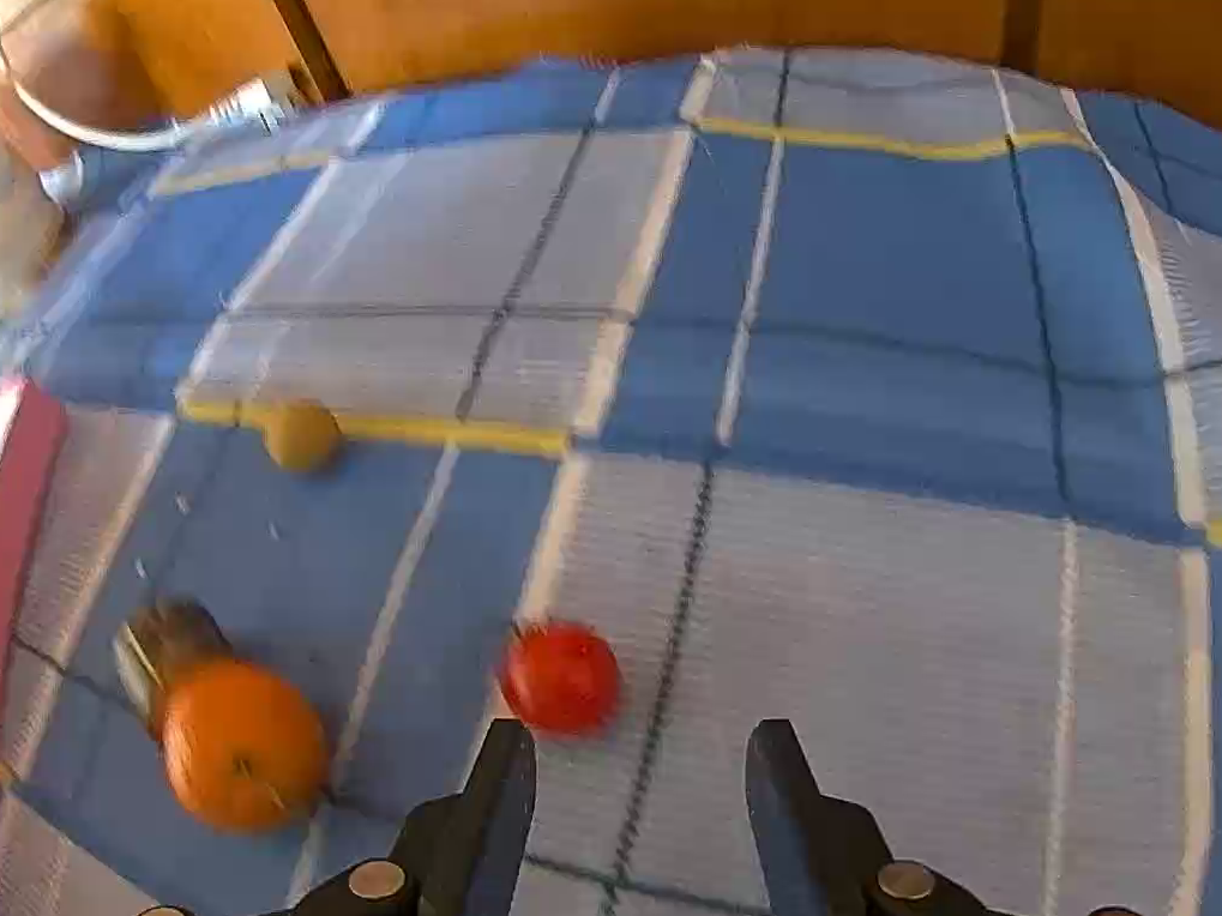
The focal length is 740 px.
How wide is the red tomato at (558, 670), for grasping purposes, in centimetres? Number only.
2.7
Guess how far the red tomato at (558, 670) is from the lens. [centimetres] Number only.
15.5
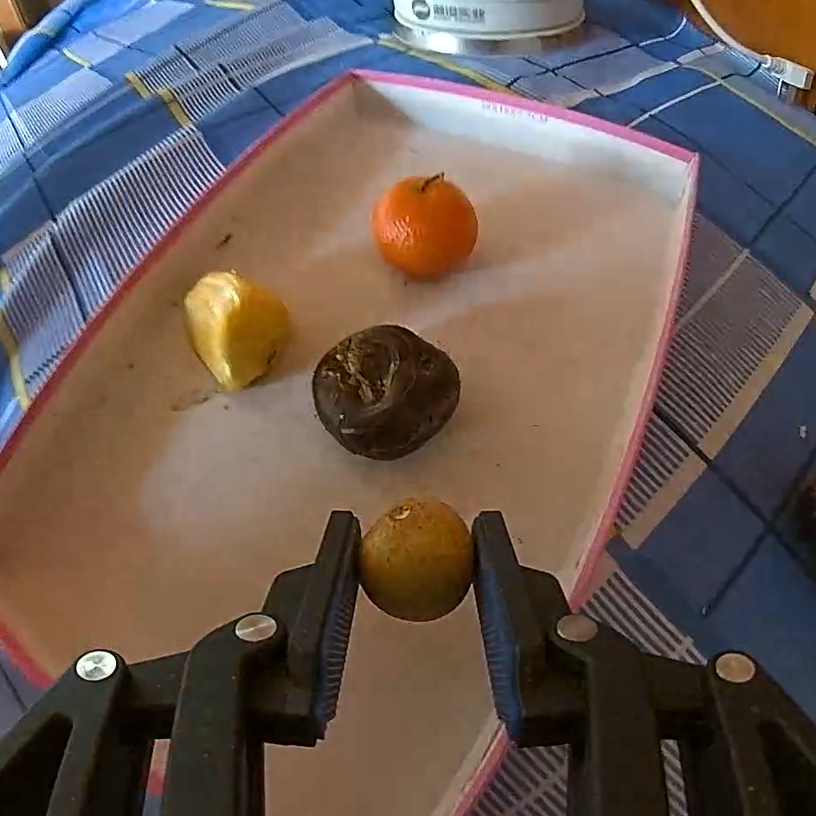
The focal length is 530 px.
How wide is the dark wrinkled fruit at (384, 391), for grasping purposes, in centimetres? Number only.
4.1
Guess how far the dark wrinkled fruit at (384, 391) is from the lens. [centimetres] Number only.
15.5
